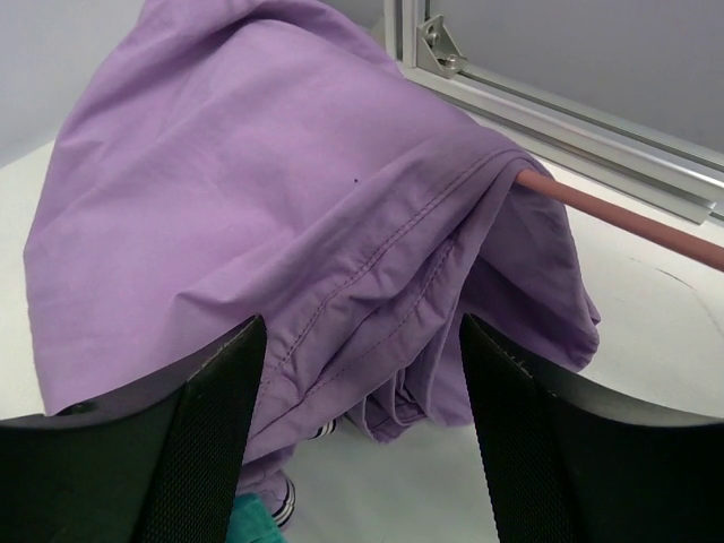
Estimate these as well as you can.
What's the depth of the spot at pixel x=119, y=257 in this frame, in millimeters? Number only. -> 191
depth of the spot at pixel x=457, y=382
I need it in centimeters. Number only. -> 28.1
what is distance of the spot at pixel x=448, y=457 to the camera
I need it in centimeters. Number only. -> 25.9
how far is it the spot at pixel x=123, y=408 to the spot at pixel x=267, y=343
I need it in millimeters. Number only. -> 69
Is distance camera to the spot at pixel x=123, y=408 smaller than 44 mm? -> no
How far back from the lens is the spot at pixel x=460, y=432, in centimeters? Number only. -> 26.7
